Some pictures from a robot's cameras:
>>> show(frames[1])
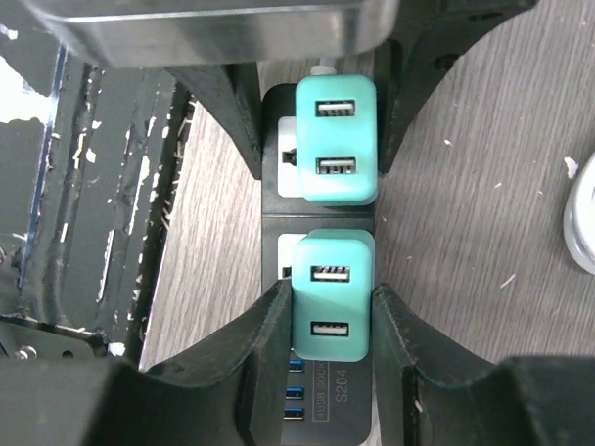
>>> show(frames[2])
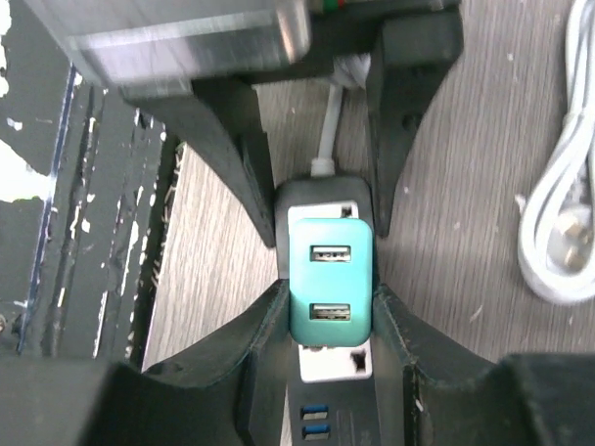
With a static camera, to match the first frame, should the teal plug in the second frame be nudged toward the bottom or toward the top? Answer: Toward the top.
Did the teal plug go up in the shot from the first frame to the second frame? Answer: No.
